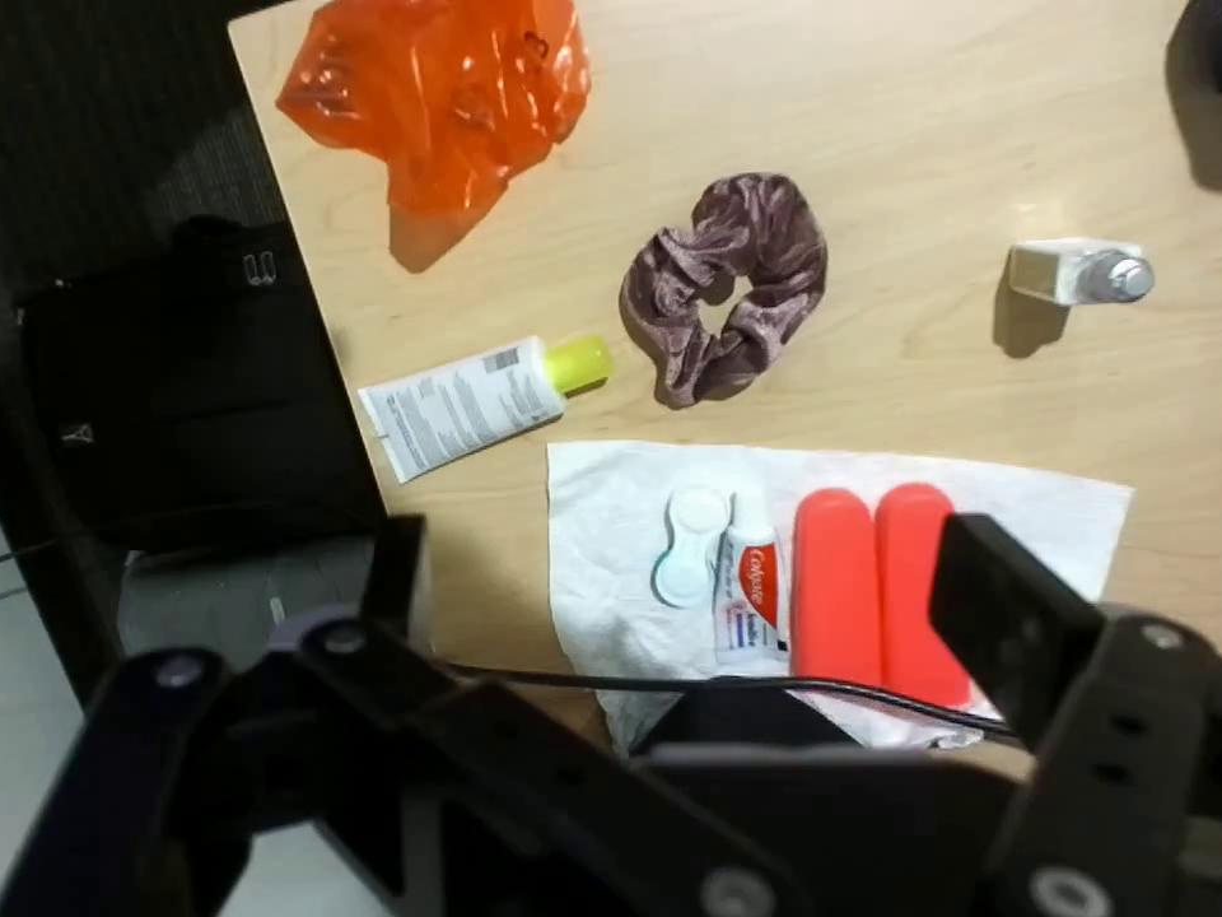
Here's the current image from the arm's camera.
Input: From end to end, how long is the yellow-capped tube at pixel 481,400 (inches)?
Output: 5.0 in
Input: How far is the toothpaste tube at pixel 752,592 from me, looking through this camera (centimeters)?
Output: 47.8 cm
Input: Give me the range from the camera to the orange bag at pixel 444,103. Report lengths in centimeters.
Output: 40.3 cm
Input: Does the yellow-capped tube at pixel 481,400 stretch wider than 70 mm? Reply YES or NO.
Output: NO
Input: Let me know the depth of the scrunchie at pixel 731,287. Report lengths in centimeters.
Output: 44.7 cm
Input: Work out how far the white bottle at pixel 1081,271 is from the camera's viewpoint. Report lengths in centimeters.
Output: 38.1 cm
